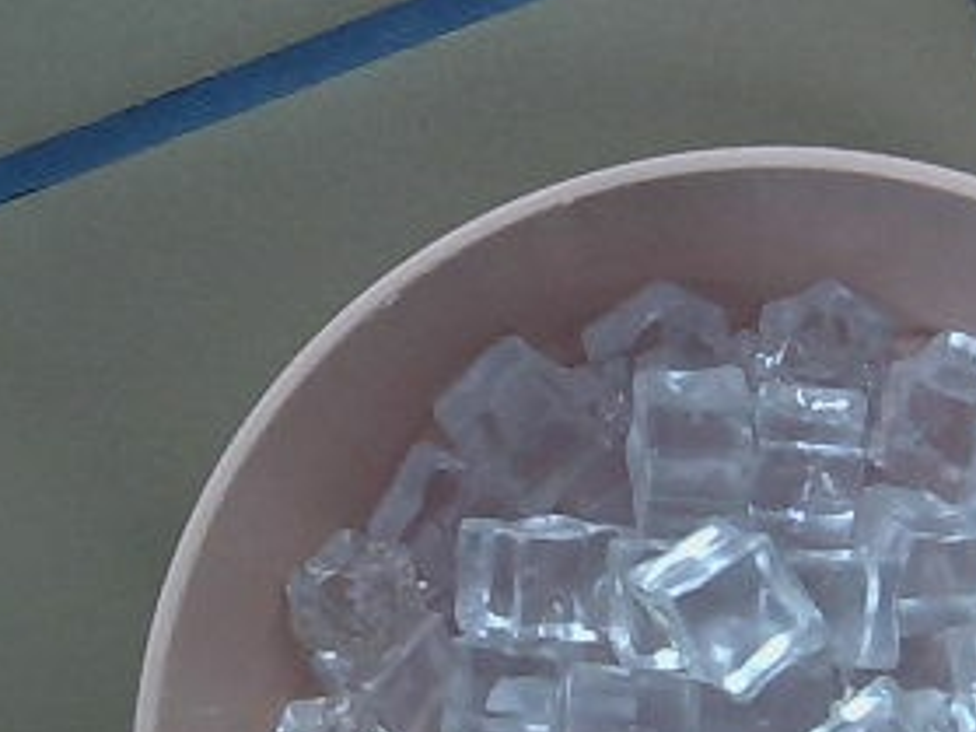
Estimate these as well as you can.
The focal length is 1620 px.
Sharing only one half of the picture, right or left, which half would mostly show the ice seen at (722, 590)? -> right
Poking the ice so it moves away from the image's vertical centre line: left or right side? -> left
